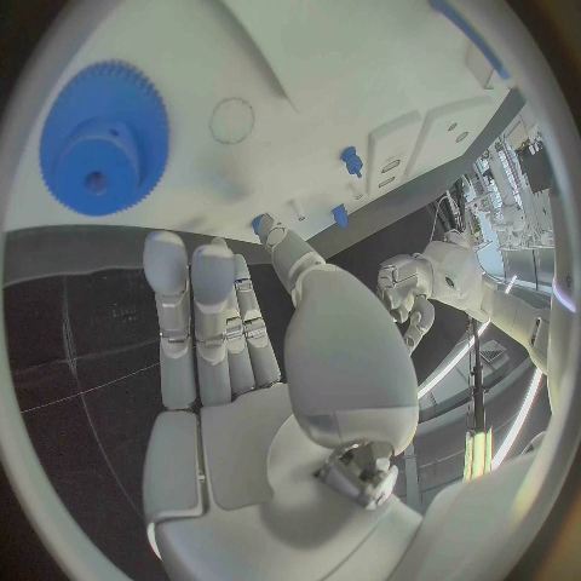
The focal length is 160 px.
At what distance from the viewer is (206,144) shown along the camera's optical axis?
69 millimetres

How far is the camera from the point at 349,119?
8.5 centimetres

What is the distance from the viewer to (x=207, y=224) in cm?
13.8

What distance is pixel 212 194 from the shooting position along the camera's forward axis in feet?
0.352

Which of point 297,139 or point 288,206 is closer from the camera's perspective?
point 297,139

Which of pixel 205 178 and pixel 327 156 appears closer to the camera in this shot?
pixel 205 178

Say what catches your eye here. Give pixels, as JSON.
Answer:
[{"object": "blue gear", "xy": [103, 139]}]

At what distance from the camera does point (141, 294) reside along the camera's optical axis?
0.465 meters

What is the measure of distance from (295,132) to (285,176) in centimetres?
3.9

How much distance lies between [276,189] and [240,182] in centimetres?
3.9

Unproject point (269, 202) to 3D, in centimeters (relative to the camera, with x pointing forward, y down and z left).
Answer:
(15.1, -6.9, 1.6)

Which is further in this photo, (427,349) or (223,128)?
(427,349)

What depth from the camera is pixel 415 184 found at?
23.9 cm

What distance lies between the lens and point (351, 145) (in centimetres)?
11.3

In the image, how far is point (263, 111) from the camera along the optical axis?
6.6 centimetres

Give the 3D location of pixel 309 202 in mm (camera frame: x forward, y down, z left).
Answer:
(184, -84, -29)

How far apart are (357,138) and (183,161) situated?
130 millimetres

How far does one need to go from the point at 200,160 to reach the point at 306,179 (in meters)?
0.097
